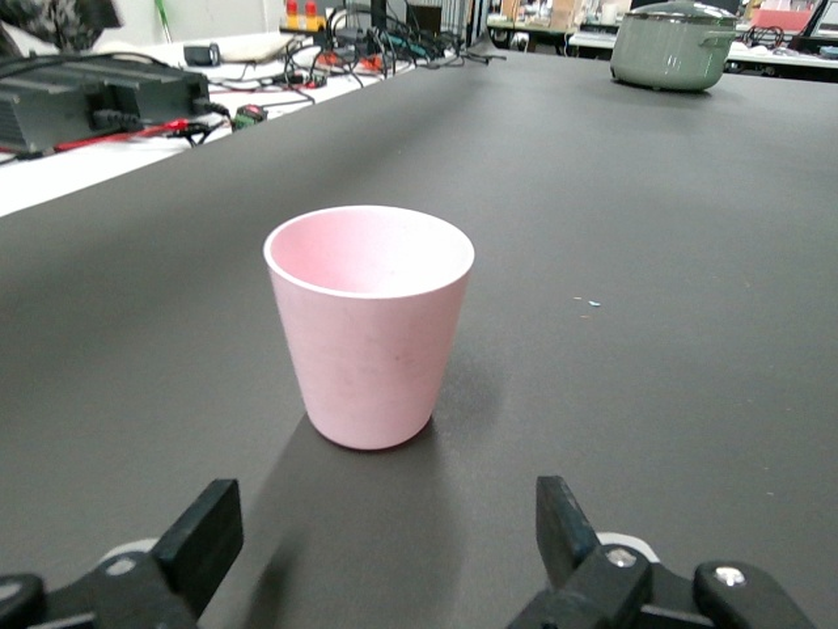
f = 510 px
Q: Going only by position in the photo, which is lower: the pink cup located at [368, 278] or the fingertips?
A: The fingertips
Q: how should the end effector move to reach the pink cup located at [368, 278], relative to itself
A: Left 14 millimetres, up 75 millimetres and forward 66 millimetres
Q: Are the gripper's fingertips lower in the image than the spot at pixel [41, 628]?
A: No
